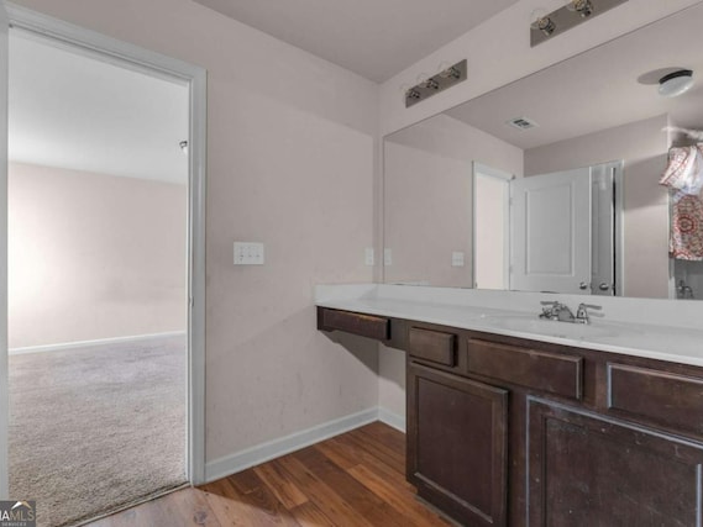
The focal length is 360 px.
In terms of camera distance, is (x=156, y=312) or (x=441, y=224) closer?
(x=441, y=224)

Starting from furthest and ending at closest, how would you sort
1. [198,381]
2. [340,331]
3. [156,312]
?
[156,312] → [340,331] → [198,381]

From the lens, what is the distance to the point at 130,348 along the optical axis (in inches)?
182

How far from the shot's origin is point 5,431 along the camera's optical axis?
1.19 m

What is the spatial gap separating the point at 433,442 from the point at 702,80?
168 cm

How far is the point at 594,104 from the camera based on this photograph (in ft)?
5.08

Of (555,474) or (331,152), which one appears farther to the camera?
(331,152)

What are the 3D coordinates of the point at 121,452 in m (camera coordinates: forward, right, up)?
(2.02, -1.30, -1.07)

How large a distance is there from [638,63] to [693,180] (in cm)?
51

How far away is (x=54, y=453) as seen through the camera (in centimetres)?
199

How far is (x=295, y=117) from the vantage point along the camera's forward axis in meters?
2.09

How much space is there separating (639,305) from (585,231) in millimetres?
366

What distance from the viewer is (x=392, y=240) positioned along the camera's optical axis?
2.44 meters

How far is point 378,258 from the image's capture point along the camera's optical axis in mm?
2480

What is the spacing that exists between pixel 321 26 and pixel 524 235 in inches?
59.8

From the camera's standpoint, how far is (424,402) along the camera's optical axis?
1518 mm

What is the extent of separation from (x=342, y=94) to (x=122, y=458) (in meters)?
2.49

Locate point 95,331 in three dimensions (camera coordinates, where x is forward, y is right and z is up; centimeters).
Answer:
(484, -345, -92)

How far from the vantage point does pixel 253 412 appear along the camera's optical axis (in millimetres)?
1934

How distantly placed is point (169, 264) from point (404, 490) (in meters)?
4.93

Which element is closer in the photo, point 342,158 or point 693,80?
point 693,80

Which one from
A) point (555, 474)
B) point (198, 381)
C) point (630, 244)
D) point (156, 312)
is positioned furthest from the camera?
point (156, 312)

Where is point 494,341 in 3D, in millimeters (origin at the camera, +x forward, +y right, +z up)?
(1269, 508, -276)
